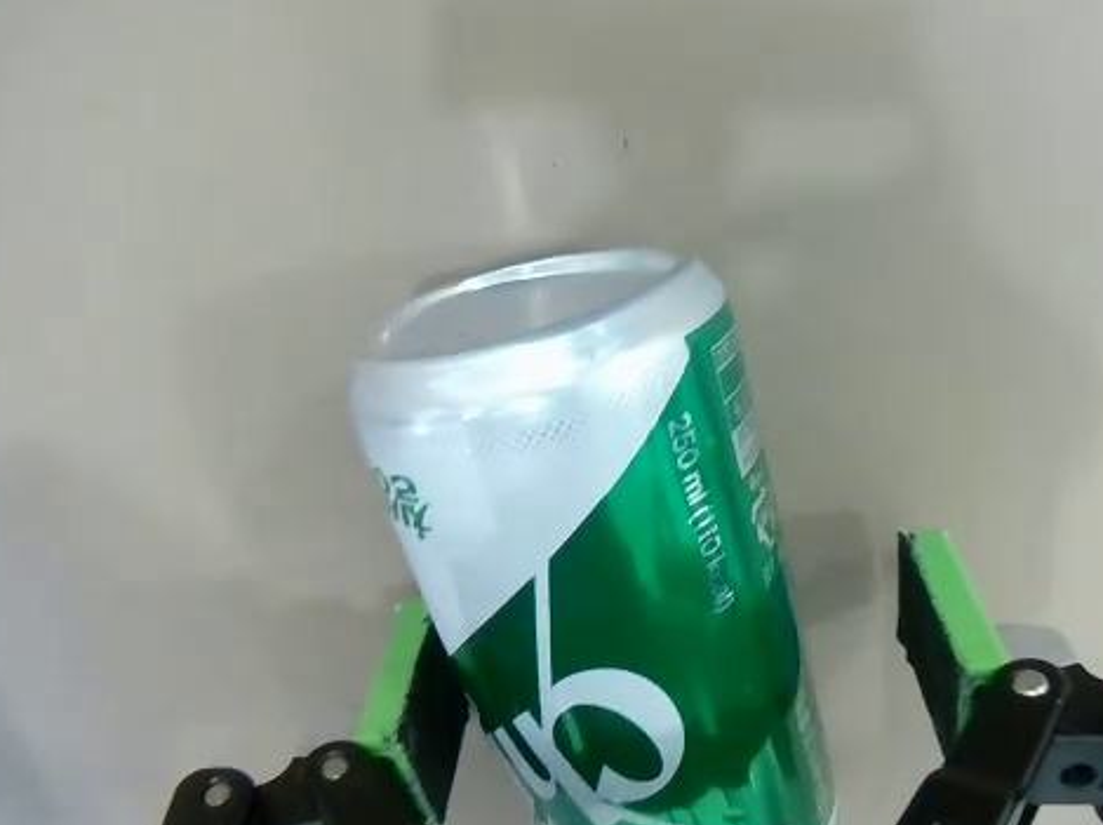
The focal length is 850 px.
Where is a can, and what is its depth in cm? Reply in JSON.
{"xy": [556, 421], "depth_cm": 9.8}
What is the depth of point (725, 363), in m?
0.108
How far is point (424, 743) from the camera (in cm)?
10.7
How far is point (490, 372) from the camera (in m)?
0.098
